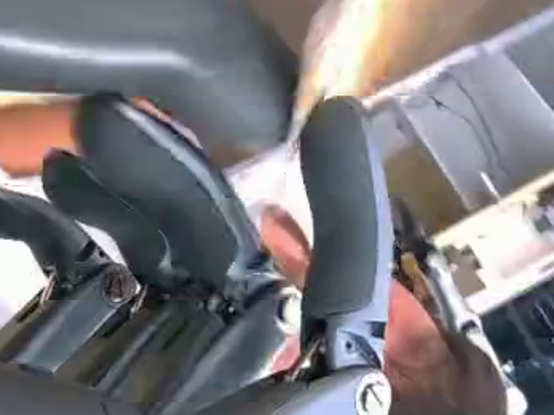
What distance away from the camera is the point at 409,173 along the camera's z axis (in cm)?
263.7

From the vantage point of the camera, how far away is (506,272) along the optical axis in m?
2.752

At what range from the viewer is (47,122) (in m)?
0.625

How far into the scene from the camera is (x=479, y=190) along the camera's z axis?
2.509m

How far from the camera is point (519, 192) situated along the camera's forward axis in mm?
2420

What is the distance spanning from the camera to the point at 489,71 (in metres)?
2.605

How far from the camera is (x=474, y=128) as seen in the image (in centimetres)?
257.7

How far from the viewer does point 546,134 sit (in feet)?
8.061

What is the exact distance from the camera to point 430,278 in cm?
206.5
